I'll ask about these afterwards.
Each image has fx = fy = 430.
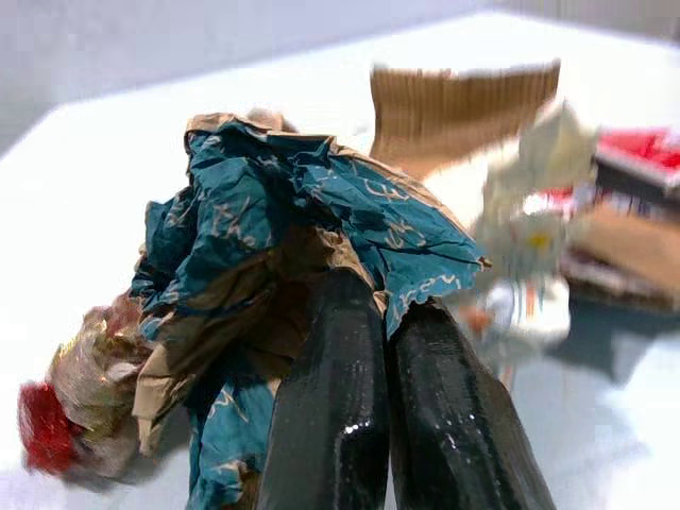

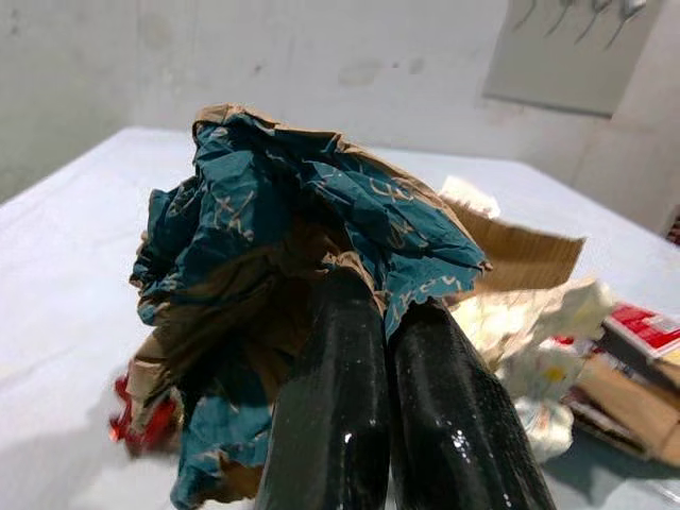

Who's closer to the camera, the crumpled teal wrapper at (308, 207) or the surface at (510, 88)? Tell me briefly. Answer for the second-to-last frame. The crumpled teal wrapper at (308, 207) is in front.
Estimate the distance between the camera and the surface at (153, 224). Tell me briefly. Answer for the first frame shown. Somewhere near 12.3 cm.
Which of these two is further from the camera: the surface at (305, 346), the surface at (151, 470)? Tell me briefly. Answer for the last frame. The farther one is the surface at (151, 470).
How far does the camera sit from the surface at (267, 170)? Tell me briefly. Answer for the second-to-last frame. It's about 11.1 cm away.
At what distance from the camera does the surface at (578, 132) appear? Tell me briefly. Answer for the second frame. About 89.7 cm from the camera.
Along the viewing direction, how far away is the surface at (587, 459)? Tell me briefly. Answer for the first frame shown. Somewhere near 14.0 cm.
